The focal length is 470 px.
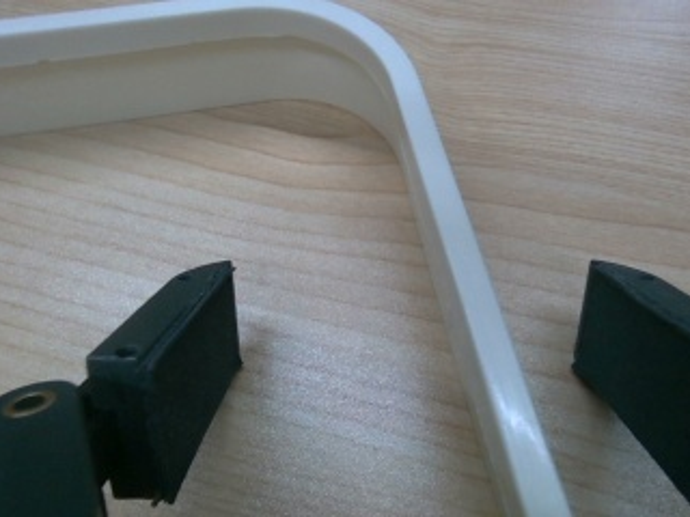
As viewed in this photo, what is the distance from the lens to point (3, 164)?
0.137m

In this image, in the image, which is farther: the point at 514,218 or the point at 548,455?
the point at 514,218

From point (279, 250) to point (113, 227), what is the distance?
45 mm

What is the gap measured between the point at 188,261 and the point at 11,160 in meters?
0.066

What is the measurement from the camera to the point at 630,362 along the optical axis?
72 mm

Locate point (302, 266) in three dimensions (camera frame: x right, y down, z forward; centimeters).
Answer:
(-1.0, 0.2, 11.6)

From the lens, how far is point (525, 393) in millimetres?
64

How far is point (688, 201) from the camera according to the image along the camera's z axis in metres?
0.120

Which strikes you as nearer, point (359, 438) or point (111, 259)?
point (359, 438)

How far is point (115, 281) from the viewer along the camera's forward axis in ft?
0.384

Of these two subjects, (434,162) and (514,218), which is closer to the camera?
(434,162)

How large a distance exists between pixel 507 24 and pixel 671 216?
0.085 metres

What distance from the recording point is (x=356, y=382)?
0.102 meters

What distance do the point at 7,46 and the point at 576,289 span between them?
0.147 metres

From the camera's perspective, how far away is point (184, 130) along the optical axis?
140 millimetres

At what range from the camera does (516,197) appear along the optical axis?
12.4 cm

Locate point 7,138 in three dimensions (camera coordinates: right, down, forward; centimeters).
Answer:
(-9.9, -3.5, 14.2)
